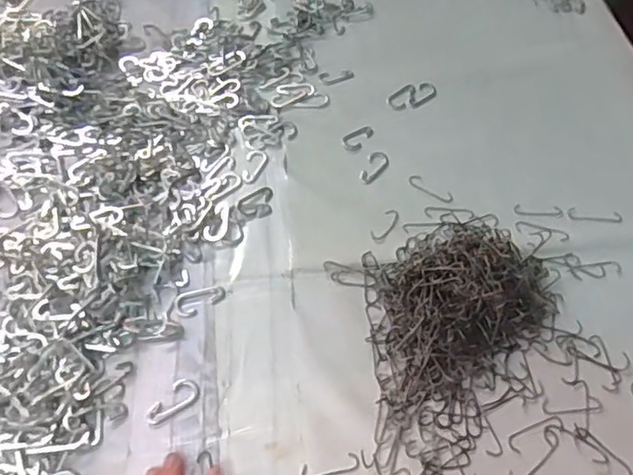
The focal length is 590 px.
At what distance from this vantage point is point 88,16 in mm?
591

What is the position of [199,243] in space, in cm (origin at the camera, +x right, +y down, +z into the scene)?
(-9.1, 0.5, 47.5)

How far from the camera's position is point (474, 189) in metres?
0.509

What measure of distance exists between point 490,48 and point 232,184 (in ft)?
1.061

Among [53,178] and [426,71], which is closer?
[53,178]

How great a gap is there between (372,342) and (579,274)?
18.0 centimetres

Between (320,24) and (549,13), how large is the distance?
0.261 meters

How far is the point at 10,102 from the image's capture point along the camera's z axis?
54.7 cm

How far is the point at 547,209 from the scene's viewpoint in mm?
495

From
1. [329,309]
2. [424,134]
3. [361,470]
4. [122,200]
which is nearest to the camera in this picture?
[361,470]

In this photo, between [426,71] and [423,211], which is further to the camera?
[426,71]

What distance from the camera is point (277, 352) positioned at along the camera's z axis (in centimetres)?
42.2

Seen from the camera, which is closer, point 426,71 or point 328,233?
point 328,233

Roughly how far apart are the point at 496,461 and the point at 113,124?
416 mm

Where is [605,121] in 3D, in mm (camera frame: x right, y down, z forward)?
(270, -108, 534)

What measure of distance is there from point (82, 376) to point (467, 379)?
259mm

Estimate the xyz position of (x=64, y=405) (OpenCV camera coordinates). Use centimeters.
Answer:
(-16.0, 10.7, 39.0)

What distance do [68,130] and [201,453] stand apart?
31.5 centimetres

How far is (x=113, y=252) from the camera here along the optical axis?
1.439 ft

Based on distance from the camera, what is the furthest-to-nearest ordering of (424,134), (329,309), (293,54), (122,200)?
(293,54)
(424,134)
(122,200)
(329,309)

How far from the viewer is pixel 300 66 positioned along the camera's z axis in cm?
59.7

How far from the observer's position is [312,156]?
530 millimetres

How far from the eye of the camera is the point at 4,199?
500 mm
